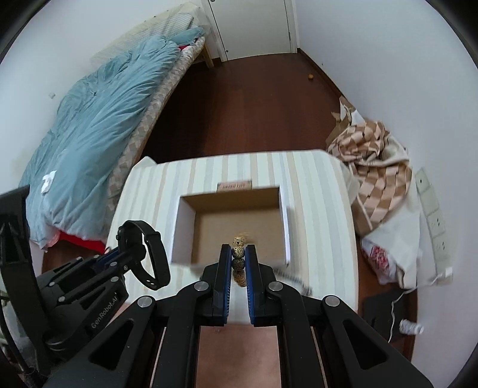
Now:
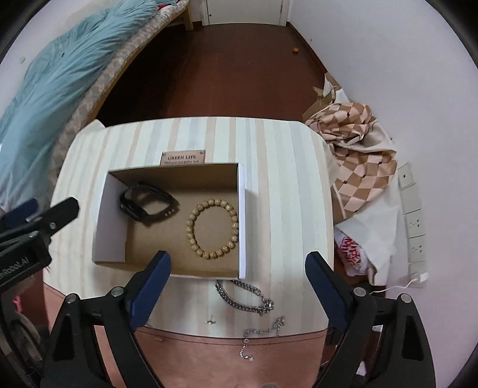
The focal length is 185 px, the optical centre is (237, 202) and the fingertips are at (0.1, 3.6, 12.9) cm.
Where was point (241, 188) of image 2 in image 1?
[283, 205]
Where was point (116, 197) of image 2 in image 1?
[186, 216]
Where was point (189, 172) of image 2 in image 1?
[240, 196]
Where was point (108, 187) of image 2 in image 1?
[181, 207]
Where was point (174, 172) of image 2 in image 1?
[229, 197]
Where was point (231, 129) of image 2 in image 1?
[269, 160]
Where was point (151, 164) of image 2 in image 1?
[210, 191]
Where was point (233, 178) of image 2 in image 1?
[275, 198]
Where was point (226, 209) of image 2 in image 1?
[271, 222]
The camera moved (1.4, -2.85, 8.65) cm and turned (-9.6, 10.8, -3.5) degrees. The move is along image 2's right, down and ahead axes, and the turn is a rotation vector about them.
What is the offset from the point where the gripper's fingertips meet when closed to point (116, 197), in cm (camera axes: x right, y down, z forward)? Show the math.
In image 1: (186, 216)
Lens distortion: too large to triangulate
Depth by eye ≈ 21.5 cm
Right of the camera ≈ -16.6 cm
Down from the camera ≈ -0.8 cm
From the fingertips = (right, down, depth) − fingertips = (-16.6, -0.8, 21.5) − (0.1, 3.6, 12.9) = (-16.7, -4.4, 8.6) cm
Between the fingers? no
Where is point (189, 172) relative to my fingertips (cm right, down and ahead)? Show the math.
In image 1: (240, 196)
Lens distortion: too large to triangulate
Depth by eye ≈ 21.0 cm
Right of the camera ≈ -5.7 cm
Down from the camera ≈ -3.6 cm
From the fingertips = (right, down, depth) − fingertips = (-5.7, -3.6, 21.0) − (0.1, 3.6, 12.9) = (-5.8, -7.2, 8.1) cm
Between the fingers? no
